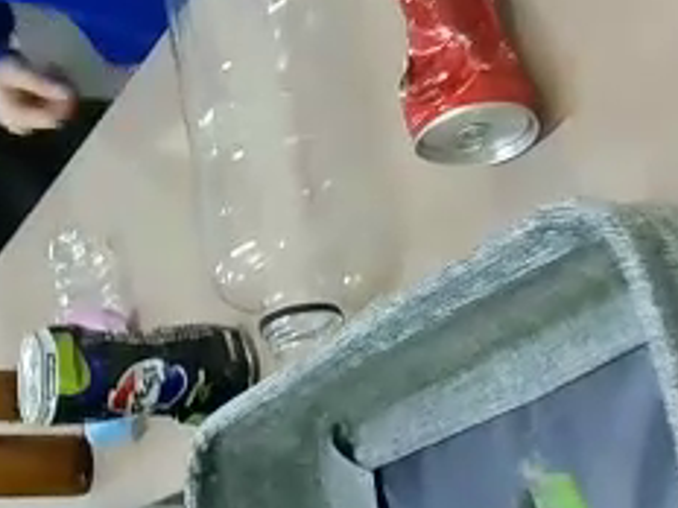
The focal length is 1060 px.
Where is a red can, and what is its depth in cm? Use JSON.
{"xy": [471, 103], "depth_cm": 39.4}
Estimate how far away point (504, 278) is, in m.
0.321
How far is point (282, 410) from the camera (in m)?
0.461
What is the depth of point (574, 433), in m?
0.381
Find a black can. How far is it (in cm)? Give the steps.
Location: (83, 375)
Edges: (18, 377), (258, 372)
Size in pixels = √((258 - 18)² + (377 - 372)²) = 240 px
True size ≈ 13.9 cm
Distance = focal length · true size / size in pixels = 1060 · 13.9 / 240 = 61.4 cm
